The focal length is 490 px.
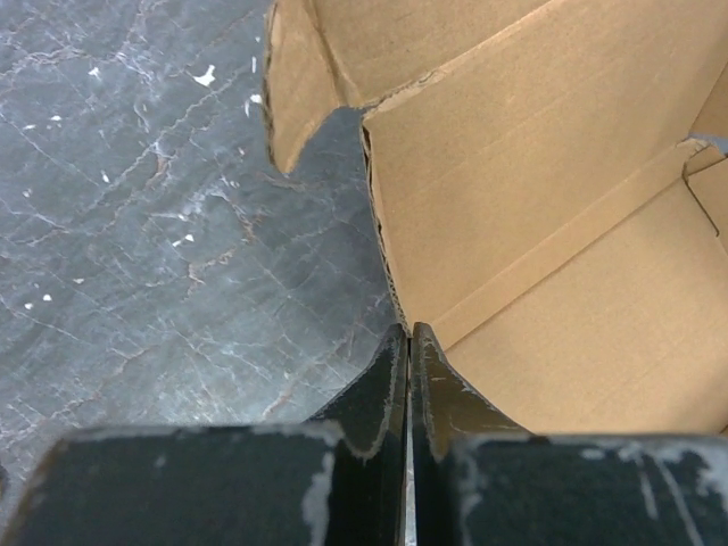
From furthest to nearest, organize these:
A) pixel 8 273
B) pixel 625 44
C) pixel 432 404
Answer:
pixel 8 273 → pixel 625 44 → pixel 432 404

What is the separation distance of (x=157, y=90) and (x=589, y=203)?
0.682 ft

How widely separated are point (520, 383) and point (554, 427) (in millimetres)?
28

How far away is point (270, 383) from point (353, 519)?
19.0 centimetres

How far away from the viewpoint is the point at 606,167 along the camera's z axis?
20.7 centimetres

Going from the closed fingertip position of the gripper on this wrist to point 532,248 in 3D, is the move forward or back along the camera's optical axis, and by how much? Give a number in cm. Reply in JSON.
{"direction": "forward", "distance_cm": 7.8}

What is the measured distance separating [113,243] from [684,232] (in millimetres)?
289

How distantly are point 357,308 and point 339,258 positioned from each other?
0.083 feet

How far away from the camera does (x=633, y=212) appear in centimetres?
25.3

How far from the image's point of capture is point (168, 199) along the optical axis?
0.750ft

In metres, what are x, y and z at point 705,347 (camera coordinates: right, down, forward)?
(0.189, 0.041, 0.251)

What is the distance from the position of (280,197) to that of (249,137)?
0.103 feet

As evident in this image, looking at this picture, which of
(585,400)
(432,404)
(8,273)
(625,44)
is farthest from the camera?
(585,400)

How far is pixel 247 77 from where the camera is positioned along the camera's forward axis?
0.238 metres

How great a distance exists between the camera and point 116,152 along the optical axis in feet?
0.748

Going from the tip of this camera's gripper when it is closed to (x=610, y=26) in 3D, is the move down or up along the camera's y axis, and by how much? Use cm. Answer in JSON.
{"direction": "up", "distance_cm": 9.2}

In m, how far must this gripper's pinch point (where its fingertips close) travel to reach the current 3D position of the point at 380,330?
0.087

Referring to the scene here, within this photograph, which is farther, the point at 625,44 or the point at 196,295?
the point at 196,295

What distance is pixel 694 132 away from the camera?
9.10 inches

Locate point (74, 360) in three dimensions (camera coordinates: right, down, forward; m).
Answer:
(-0.120, 0.036, 0.218)

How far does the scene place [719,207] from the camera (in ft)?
0.825

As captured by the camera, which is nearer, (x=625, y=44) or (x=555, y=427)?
(x=625, y=44)

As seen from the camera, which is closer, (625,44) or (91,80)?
(625,44)

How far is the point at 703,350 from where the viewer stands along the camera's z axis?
0.823 ft

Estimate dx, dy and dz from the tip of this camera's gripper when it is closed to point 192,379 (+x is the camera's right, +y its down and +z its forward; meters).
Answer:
(-0.088, 0.027, 0.074)

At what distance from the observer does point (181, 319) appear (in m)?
0.224

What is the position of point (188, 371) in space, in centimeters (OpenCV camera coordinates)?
(-7.6, 4.3, 22.2)
